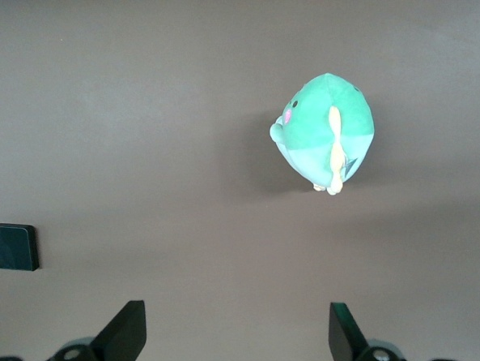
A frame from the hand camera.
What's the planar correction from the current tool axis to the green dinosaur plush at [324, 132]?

right: 3.1in, up: 4.2in

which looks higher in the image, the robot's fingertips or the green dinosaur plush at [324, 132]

the green dinosaur plush at [324, 132]

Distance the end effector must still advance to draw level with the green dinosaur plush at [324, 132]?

roughly 7.0in

